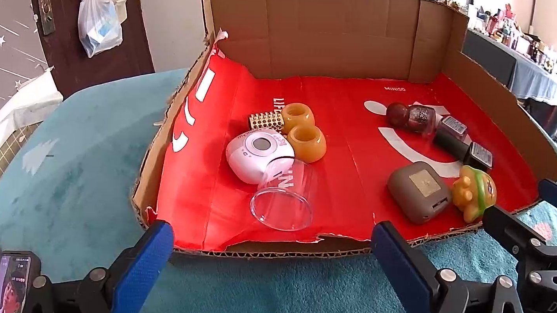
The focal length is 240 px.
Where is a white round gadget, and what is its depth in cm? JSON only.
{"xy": [258, 155], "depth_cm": 17.8}
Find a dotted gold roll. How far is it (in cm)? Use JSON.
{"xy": [266, 118], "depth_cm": 21.9}
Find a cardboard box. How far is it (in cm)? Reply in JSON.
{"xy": [335, 30], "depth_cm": 27.8}
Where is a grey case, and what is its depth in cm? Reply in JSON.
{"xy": [420, 192], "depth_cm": 15.3}
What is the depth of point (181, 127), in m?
0.179
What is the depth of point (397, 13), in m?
0.252
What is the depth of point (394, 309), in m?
0.114
